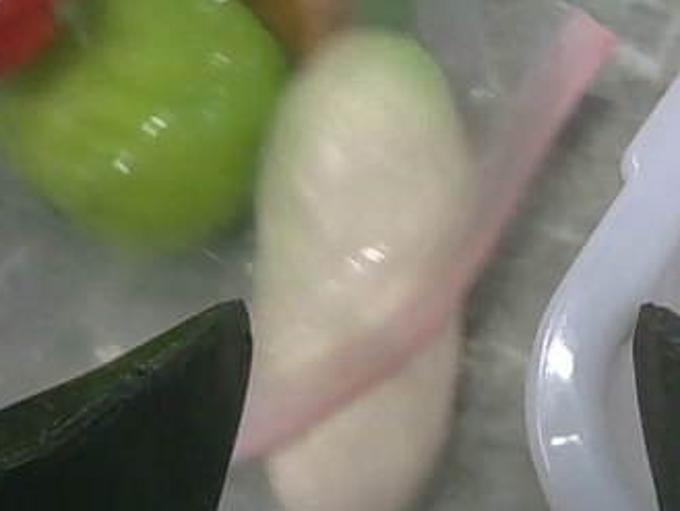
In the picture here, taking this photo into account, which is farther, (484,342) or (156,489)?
(484,342)

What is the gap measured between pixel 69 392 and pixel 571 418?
8.4cm

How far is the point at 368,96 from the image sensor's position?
227 mm

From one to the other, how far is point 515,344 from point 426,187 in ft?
0.182

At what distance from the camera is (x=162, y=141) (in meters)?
0.206

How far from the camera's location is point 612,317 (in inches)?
5.72

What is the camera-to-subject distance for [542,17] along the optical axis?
271 millimetres

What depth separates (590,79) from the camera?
26.1cm

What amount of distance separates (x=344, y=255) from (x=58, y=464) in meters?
0.144

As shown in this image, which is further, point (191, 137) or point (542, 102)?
point (542, 102)

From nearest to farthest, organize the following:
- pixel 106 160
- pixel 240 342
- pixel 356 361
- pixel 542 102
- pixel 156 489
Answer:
pixel 156 489, pixel 240 342, pixel 106 160, pixel 356 361, pixel 542 102

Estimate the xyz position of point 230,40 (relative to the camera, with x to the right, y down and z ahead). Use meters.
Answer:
(-0.029, -0.059, 0.228)

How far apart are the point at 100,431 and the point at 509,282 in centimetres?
16.9

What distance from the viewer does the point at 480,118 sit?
26.1 centimetres

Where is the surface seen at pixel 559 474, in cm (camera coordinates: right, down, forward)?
(3.9, 3.9, 14.3)

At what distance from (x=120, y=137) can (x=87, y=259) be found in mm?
77

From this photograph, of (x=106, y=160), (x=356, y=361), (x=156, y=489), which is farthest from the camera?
(x=356, y=361)

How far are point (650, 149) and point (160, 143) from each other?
0.385ft

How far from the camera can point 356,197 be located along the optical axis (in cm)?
22.5

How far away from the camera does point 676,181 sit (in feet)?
0.492

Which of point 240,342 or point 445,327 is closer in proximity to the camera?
point 240,342

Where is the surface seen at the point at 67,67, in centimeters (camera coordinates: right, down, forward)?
(-6.4, -4.5, 20.4)

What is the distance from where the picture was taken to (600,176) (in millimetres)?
252
